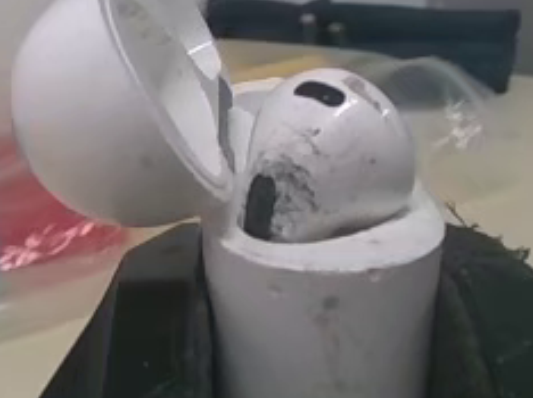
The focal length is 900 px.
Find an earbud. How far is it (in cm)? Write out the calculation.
Pixel: (333, 155)
Opposite edges: (326, 237), (334, 71)
Span in pixels = √((334 - 326)² + (237 - 71)²) = 166 px
Actual span ≈ 1.4 cm
Depth = focal length × actual span / span in pixels = 900 × 1.4 / 166 = 7.6 cm
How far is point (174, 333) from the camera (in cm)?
7.0
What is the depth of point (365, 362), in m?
0.07
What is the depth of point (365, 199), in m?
0.07
